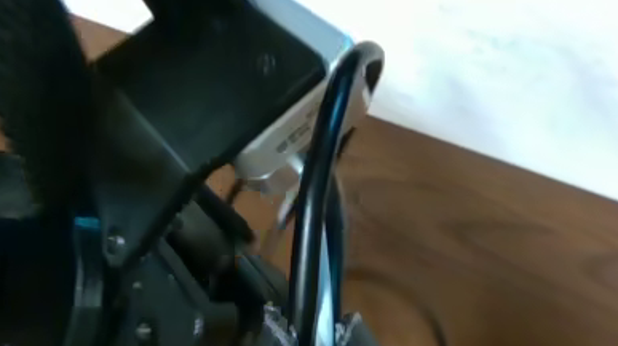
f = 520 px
Prompt: In terms of distance from the camera, by what margin does the surface at <561, 58> exceed the surface at <7, 314>?
1. 34 centimeters
2. 23 centimeters
3. 10 centimeters
4. 15 centimeters
Response: 1

Prompt: how far away is the surface at <43, 314> from the surface at <176, 330>
I need it in cm.
Response: 3 centimeters

Prompt: Quick one: depth of the surface at <58, 268>?
1. 12 centimeters
2. 21 centimeters
3. 37 centimeters
Response: 1

Prompt: Tell me how far into the scene the surface at <606, 257> sits, measured from the camera.
1. 25 centimeters
2. 51 centimeters
Response: 2

Prompt: distance the surface at <615, 96> and the surface at <606, 257>
1. 29 centimeters
2. 54 centimeters
3. 9 centimeters
4. 16 centimeters
Response: 4

Prompt: Which is nearer to us in this shot, the surface at <615, 96> or the surface at <176, 330>?
1. the surface at <176, 330>
2. the surface at <615, 96>
Response: 1

